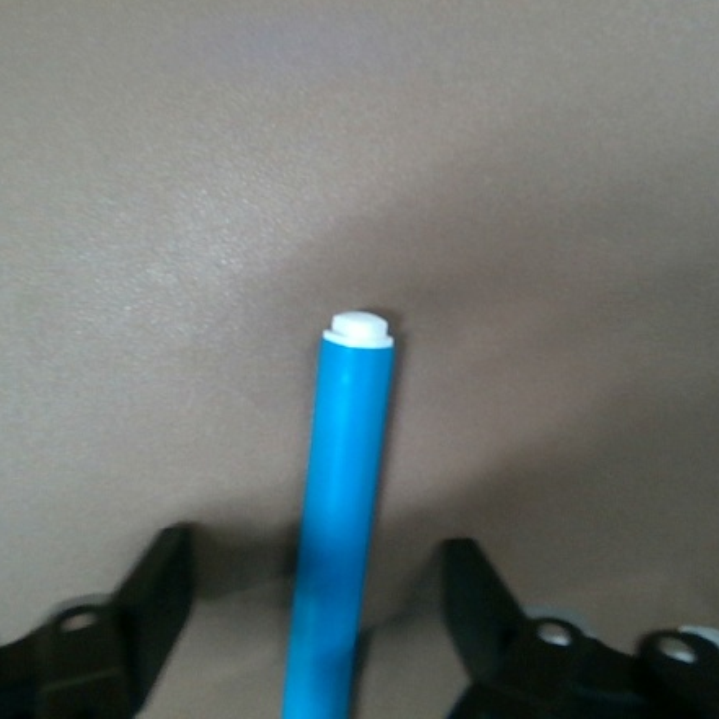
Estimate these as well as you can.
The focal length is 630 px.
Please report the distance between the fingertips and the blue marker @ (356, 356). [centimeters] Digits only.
6.4

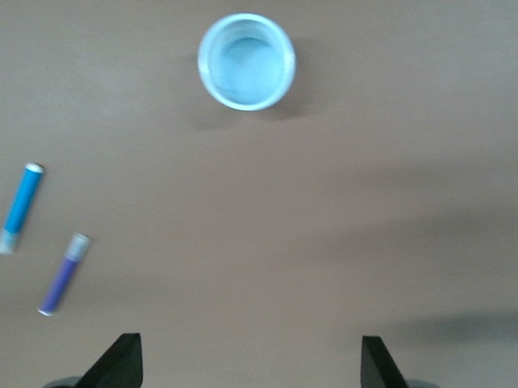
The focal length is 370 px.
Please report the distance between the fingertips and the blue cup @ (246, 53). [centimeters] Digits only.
37.8

